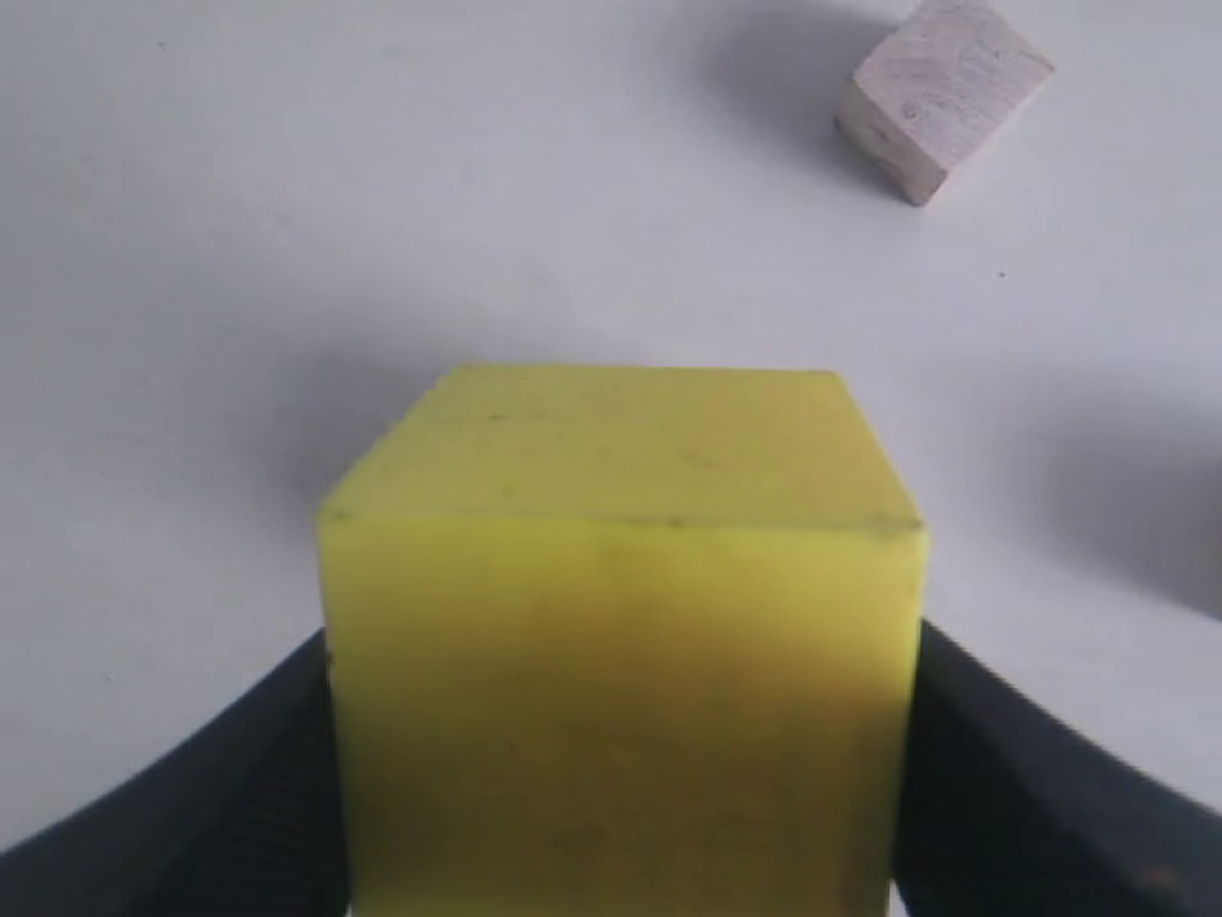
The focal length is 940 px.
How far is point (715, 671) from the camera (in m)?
0.086
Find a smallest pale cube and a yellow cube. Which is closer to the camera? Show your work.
Smallest pale cube: at (951, 75), depth ~ 25.4 cm
Yellow cube: at (621, 593), depth ~ 8.4 cm
Compare the depths: 8.4 < 25.4
Closer to the camera: yellow cube
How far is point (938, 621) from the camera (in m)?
0.292
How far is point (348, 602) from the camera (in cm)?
8.6
